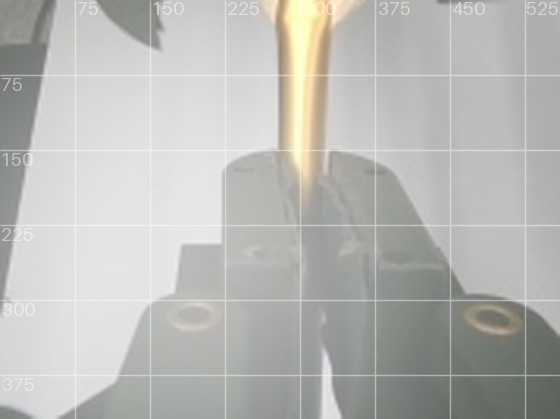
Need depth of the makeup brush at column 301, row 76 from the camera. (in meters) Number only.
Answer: 0.089
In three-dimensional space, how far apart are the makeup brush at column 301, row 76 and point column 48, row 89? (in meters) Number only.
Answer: 0.178
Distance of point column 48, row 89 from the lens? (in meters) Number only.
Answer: 0.242
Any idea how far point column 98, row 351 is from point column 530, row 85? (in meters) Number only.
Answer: 0.167
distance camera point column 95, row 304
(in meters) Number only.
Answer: 0.210
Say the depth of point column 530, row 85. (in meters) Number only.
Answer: 0.236
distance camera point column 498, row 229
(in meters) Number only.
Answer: 0.216
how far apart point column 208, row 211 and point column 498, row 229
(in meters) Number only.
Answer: 0.091
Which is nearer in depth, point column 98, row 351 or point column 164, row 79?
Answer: point column 98, row 351
